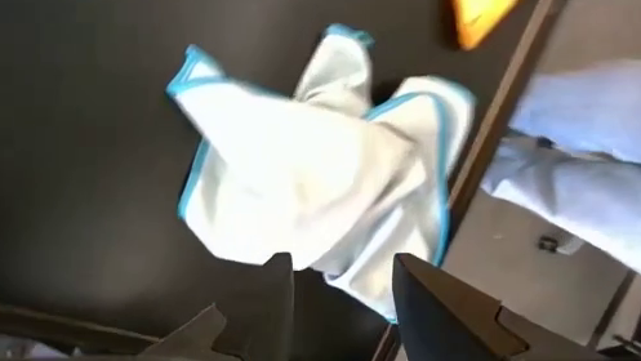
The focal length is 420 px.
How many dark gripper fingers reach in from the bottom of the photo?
There are two gripper fingers.
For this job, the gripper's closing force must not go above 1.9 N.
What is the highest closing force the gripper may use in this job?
The highest closing force allowed is 1.9 N.
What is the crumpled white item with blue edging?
A cloth
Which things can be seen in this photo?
In view are a white cloth with blue trim, a dark flat surface, part of an orange-yellow object, some pale fabric at the right and the gripper's fingers.
Could you estimate how far the spot at <303, 181> is from the camera? In cm, please. No need to be exact. Say it as you would aloud.
Twenty-six centimetres
